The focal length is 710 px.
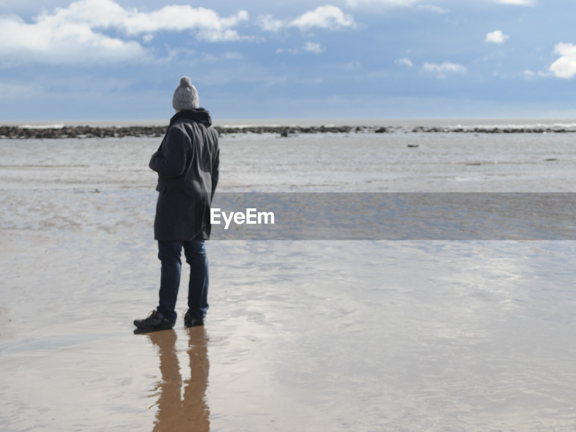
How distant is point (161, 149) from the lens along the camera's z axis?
5576 millimetres

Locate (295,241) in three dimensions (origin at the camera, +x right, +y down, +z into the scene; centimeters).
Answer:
(10, 34, 959)

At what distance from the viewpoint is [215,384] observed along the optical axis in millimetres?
4370

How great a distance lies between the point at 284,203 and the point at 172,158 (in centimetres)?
865

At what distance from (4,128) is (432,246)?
227 ft

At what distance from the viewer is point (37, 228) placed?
10.8 m

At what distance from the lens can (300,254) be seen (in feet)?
28.2

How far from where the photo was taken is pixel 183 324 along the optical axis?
5822 millimetres

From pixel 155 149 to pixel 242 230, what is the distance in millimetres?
33599

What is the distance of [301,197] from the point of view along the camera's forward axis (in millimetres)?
14928

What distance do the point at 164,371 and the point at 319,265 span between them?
351cm

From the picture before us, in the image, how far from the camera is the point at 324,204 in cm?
1383

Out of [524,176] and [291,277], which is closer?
[291,277]

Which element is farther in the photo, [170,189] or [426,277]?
[426,277]

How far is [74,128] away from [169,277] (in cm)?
6957

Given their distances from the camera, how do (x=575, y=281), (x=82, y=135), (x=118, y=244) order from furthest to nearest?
1. (x=82, y=135)
2. (x=118, y=244)
3. (x=575, y=281)

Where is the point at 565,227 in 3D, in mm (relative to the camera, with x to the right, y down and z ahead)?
(4165, 179, 10592)

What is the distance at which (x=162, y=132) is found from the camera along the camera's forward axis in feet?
246

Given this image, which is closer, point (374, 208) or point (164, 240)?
point (164, 240)

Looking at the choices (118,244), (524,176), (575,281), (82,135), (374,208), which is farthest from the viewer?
(82,135)

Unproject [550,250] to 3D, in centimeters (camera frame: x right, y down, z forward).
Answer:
(322, 43, 866)

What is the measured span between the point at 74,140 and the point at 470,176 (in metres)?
41.2

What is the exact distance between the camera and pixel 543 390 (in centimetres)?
419
